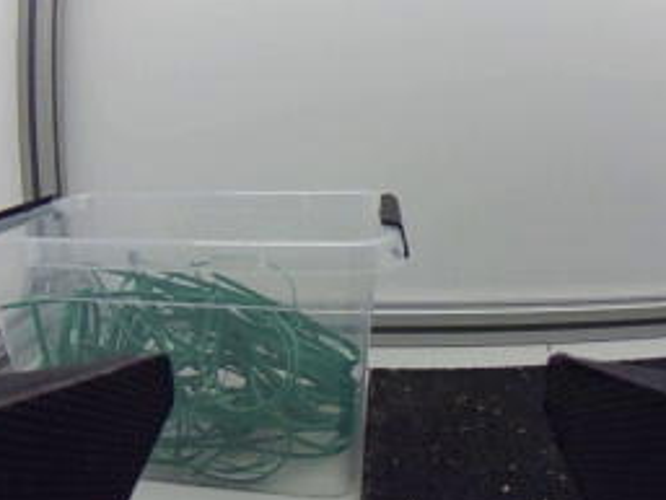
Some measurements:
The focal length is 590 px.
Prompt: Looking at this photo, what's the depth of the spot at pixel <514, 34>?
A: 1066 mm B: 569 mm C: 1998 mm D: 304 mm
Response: B: 569 mm

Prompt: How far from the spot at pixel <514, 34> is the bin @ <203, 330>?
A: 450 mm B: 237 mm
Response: A: 450 mm

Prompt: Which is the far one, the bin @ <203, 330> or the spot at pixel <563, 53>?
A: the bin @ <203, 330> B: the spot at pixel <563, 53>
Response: B: the spot at pixel <563, 53>

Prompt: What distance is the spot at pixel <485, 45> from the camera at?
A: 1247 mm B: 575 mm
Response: B: 575 mm

